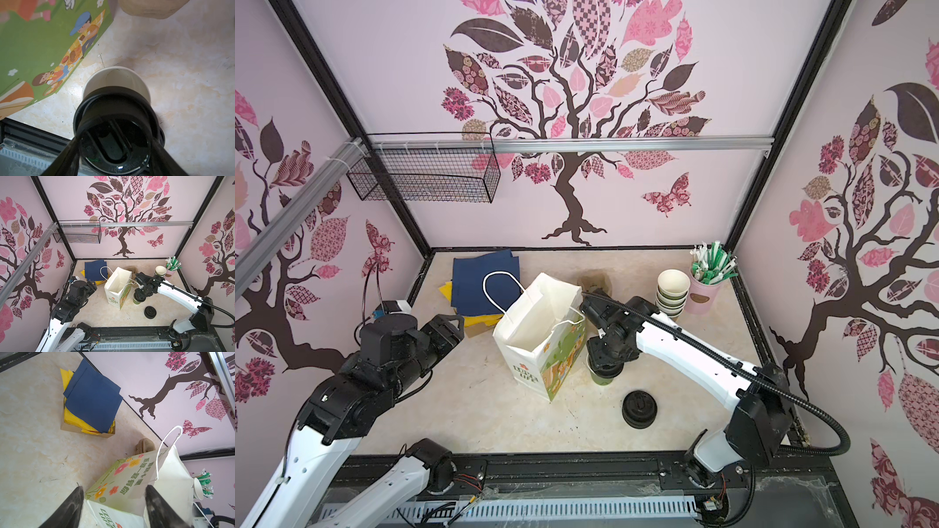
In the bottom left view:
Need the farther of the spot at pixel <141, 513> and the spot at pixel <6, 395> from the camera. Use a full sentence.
Out of the spot at pixel <141, 513> and the spot at pixel <6, 395>, the one further from the camera is the spot at pixel <6, 395>.

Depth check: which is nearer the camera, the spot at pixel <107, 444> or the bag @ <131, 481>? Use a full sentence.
Comparing the spot at pixel <107, 444> with the bag @ <131, 481>, the nearer to the camera is the bag @ <131, 481>.

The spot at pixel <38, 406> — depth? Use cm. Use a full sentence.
The spot at pixel <38, 406> appears at a camera distance of 31.6cm.

